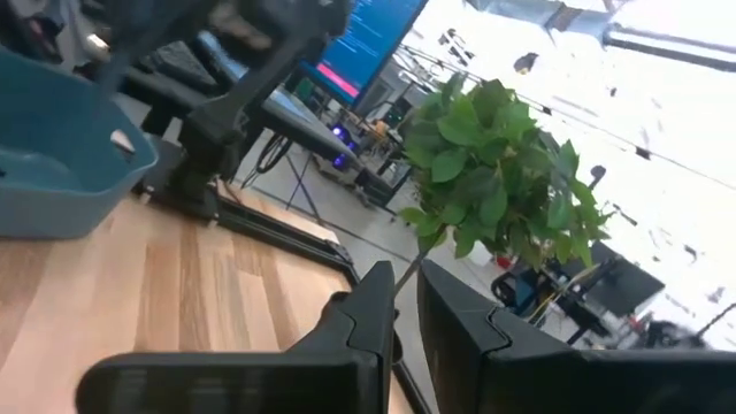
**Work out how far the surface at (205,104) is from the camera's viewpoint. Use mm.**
558 millimeters.

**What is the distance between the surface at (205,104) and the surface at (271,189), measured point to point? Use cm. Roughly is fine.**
287 centimeters.

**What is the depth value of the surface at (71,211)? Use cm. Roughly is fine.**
38 centimeters.

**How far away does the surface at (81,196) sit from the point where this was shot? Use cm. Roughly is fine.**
37 centimeters.

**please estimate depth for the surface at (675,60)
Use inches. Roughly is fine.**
158 inches.

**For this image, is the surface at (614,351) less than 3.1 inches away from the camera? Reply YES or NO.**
YES.

